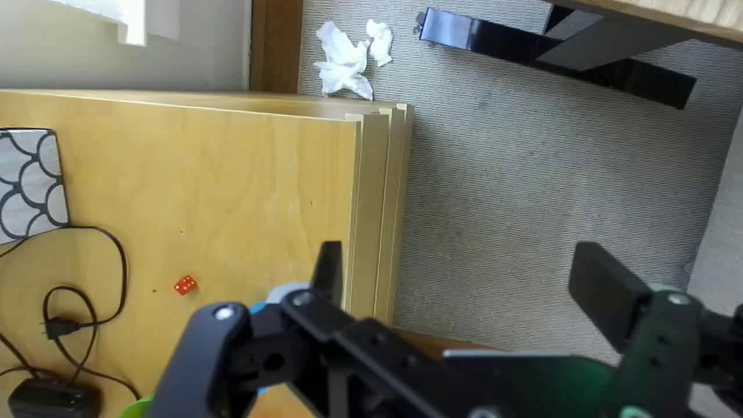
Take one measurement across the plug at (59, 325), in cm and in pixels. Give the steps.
Physical size ≈ 3.7 cm
Endpoints: (46, 330), (75, 321)
Size in pixels = sqrt((75 - 46)^2 + (330 - 321)^2) = 30 px
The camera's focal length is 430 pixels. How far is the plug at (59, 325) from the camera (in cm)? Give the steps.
Depth = focal length * physical size / size in pixels = 430 * 3.7 / 30 = 53.0 cm
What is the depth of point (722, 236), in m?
1.002
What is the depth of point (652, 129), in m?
1.037
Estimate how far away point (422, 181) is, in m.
1.168
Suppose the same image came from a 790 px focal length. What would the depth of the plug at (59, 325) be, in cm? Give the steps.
Depth = focal length * physical size / size in pixels = 790 * 3.7 / 30 = 97.4 cm
